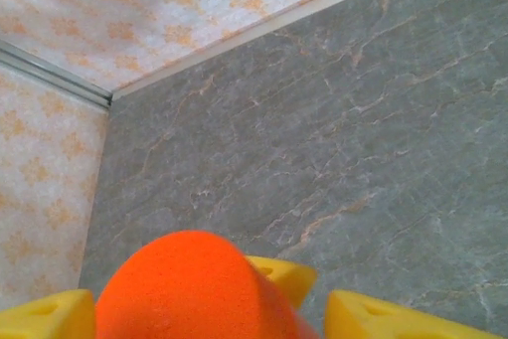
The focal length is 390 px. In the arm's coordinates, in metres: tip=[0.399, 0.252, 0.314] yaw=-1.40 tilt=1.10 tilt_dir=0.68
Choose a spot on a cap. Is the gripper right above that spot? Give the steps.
Cap: pixel (187, 316)
Going straight down, the gripper lands at: (211, 308)
Gap right in the picture: about -0.001 m
Gap up in the picture: about -0.002 m
Picture right, in the arm's axes = (cos(yaw), sin(yaw)) = (cos(-1.40), sin(-1.40)) = (0.170, -0.985)
Picture up, in the arm's axes = (-sin(yaw), cos(yaw)) = (0.985, 0.170)
Move = gap right * picture right + gap up * picture up = -0.001 * (0.170, -0.985) + (-0.002) * (0.985, 0.170) = (-0.002, 0.001) m
New position = tip + move = (0.399, 0.252) + (-0.002, 0.001) = (0.397, 0.253) m
Distance to move = sqrt((-0.002)^2 + 0.001^2) = 0.002 m
Lined up (within 0.02 m)? 0.002 < 0.02, so yes
